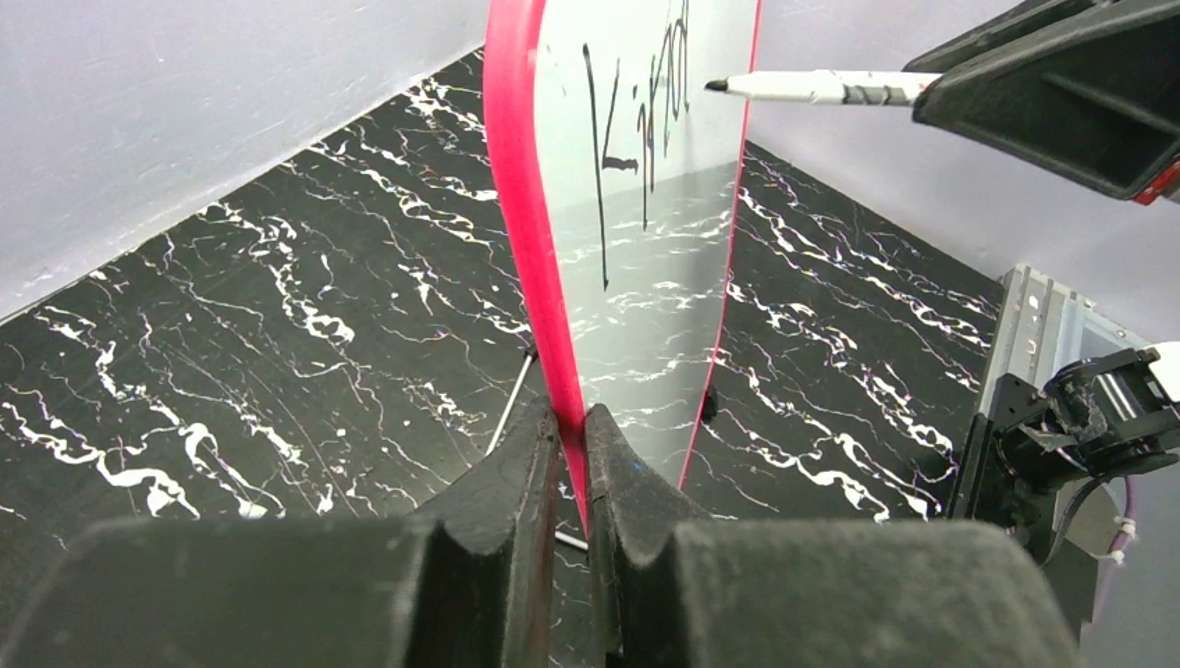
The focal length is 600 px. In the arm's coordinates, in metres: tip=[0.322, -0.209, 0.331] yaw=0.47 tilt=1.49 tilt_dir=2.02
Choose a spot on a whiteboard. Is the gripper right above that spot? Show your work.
Whiteboard: pixel (621, 237)
Going straight down, the gripper lands at: (569, 411)
Error right in the image ≈ 0.006 m
Error up in the image ≈ 0.029 m
Image right, in the arm's axes = (cos(yaw), sin(yaw)) = (cos(0.47), sin(0.47)) = (0.892, 0.453)
Image up, in the arm's axes = (-sin(yaw), cos(yaw)) = (-0.453, 0.892)
Move = error right · image right + error up · image up = 0.006 · (0.892, 0.453) + 0.029 · (-0.453, 0.892) = (-0.008, 0.029) m
Target = tip + move = (0.322, -0.209) + (-0.008, 0.029) = (0.314, -0.180) m
Length of the move = √((-0.008)² + 0.029²) = 0.030 m
Lined up (within 0.02 m)? 0.030 ≥ 0.02, so no
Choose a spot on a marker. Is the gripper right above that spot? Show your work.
Marker: pixel (825, 86)
Going straight down, the gripper lands at: (569, 411)
Error right in the image ≈ 0.070 m
Error up in the image ≈ 0.097 m
Image right, in the arm's axes = (cos(yaw), sin(yaw)) = (cos(0.47), sin(0.47)) = (0.892, 0.453)
Image up, in the arm's axes = (-sin(yaw), cos(yaw)) = (-0.453, 0.892)
Move = error right · image right + error up · image up = 0.070 · (0.892, 0.453) + 0.097 · (-0.453, 0.892) = (0.018, 0.118) m
Target = tip + move = (0.322, -0.209) + (0.018, 0.118) = (0.340, -0.091) m
Length of the move = √(0.018² + 0.118²) = 0.119 m
Lined up (within 0.02 m)? 0.119 ≥ 0.02, so no
